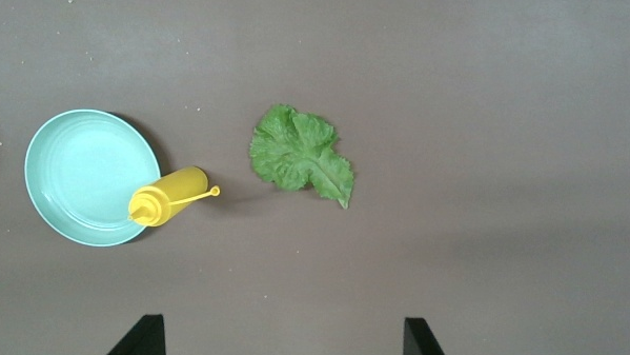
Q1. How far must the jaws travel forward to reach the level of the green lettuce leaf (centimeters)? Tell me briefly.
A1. Roughly 40.8cm.

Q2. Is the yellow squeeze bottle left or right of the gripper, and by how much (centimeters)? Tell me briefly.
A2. 15.1cm to the left, more or less.

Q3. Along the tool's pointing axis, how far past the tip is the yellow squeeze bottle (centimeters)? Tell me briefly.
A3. 29.5cm forward.

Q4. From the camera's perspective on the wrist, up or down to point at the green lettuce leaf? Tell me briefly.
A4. The gripper should go up.

